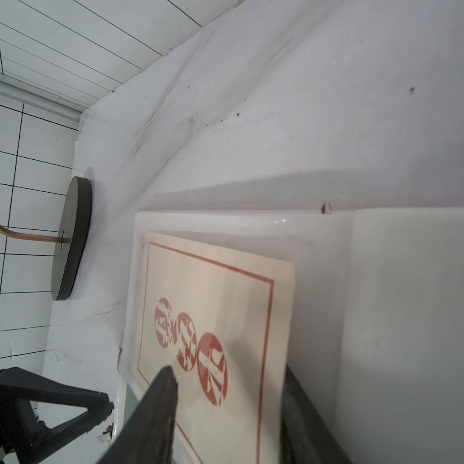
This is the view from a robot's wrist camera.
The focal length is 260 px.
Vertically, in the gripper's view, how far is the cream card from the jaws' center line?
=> 0.3 inches up
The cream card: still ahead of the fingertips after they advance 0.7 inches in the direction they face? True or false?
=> true
